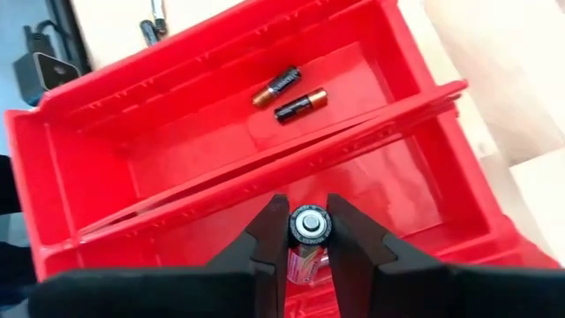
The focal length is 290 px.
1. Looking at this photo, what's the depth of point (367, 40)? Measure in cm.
25.6
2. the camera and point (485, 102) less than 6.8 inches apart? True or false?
false
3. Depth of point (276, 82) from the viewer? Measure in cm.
25.9
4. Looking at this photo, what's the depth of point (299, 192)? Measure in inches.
10.2
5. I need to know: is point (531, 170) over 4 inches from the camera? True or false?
true
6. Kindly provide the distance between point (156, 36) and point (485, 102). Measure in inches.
12.5
